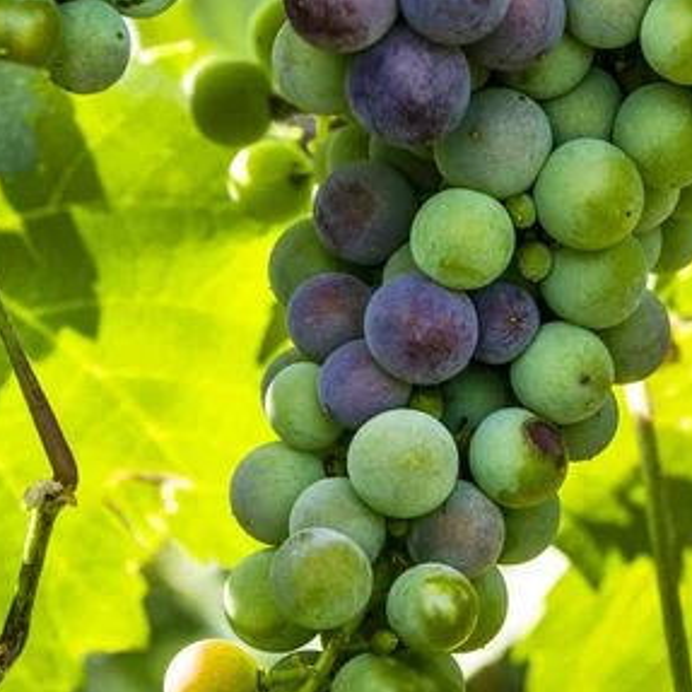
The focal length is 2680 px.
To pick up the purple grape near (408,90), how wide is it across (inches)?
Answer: 0.5 inches
